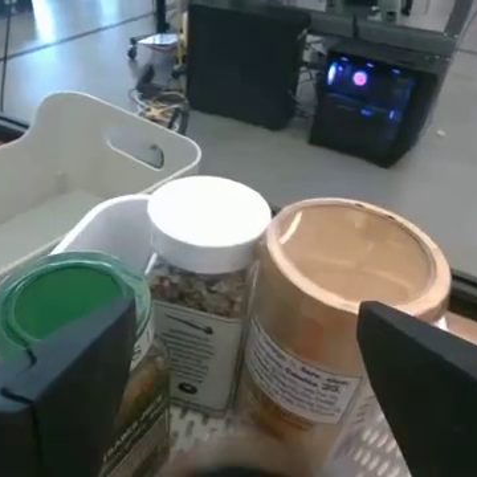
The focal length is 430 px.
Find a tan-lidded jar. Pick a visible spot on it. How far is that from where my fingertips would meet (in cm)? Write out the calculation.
Where the fingertips would meet: at (255, 314), depth ≈ 10.9 cm
Tan-lidded jar: at (345, 256), depth ≈ 13.6 cm
Ahead = object depth − fingertip depth = 13.6 − 10.9 = 2.7 cm
Right of the fingertips ≈ 3.1 cm
Down from the fingertips ≈ -1.4 cm
Total distance = √(ahead² + right² + down²) = √(2.7² + 3.1² + (-1.4)²) = 4.3 cm
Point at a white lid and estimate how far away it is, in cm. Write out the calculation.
Position in the image: (210, 212)
Opposite edges: (153, 225), (266, 225)
Apparent span = 266 − 153 = 113 px
Real span ≈ 4.0 cm
Distance from the camera = focal length × real span / apparent span = 430 × 4.0 / 113 = 15.2 cm
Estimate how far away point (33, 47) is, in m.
3.186
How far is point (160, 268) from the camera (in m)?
0.154
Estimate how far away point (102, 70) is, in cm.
294.6
